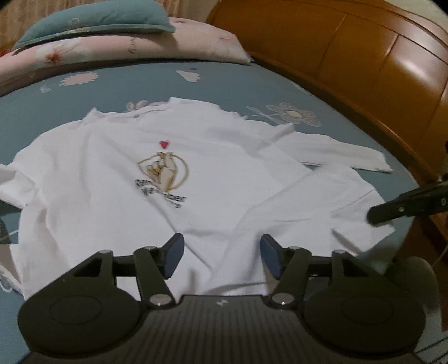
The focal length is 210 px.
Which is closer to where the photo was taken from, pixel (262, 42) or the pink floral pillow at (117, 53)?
The pink floral pillow at (117, 53)
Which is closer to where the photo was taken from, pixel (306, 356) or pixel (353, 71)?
Pixel (306, 356)
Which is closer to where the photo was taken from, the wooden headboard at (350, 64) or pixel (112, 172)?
Pixel (112, 172)
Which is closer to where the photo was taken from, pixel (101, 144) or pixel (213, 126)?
Pixel (101, 144)
